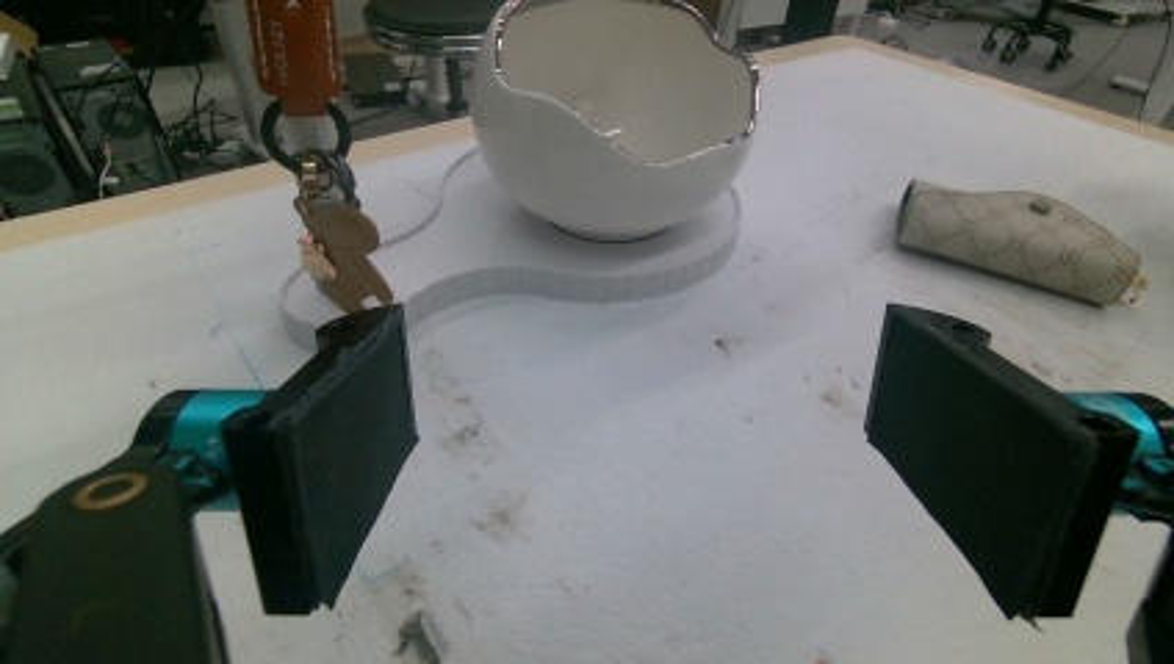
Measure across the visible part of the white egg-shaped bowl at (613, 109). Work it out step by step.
Physical span ≈ 12.9 cm
Opposite edges: (474, 120), (754, 120)
Span in pixels = 754 − 474 = 280 px
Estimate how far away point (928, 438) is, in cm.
8.9
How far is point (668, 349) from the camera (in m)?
0.27
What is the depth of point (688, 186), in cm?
26.3
